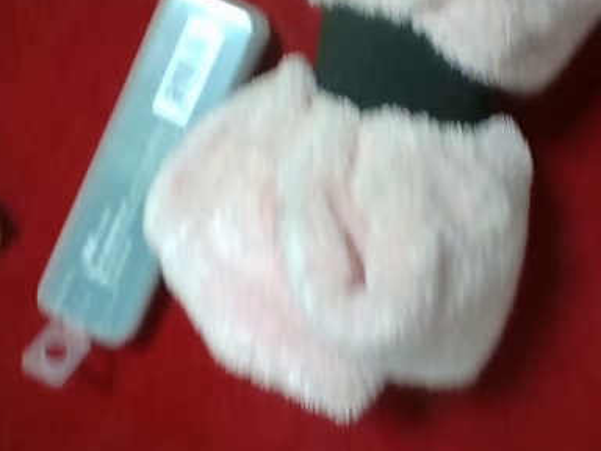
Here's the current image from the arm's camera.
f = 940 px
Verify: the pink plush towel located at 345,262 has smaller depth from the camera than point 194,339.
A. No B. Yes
B.
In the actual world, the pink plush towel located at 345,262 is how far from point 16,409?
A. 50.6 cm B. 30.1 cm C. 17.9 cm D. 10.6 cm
C.
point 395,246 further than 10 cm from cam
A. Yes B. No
A.
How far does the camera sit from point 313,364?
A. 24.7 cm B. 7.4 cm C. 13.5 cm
A.
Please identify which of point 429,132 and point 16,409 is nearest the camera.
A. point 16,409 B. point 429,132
B.
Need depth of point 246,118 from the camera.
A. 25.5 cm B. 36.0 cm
A.
